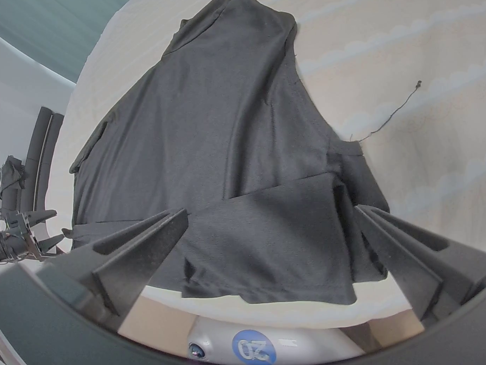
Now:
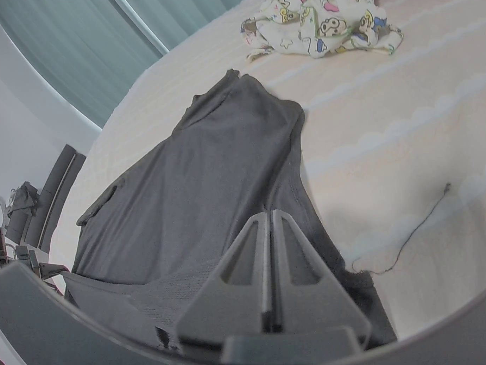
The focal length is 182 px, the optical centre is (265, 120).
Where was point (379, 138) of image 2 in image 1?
[363, 45]
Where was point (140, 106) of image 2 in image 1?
[118, 46]
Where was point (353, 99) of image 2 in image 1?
[340, 16]
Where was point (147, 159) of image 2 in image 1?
[138, 87]
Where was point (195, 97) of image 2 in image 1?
[183, 21]
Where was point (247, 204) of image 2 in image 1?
[248, 102]
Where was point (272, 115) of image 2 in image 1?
[269, 25]
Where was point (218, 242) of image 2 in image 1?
[223, 138]
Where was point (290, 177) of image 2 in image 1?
[287, 74]
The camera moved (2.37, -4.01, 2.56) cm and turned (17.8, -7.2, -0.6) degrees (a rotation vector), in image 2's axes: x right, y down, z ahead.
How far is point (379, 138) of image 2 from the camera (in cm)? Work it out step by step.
Match in image 1: (363, 45)
Lens distortion: too large to triangulate
Depth by eye ≈ 14.8 cm
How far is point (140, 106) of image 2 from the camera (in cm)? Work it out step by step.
Match in image 1: (118, 46)
Lens distortion: too large to triangulate
Depth by eye ≈ 64.1 cm
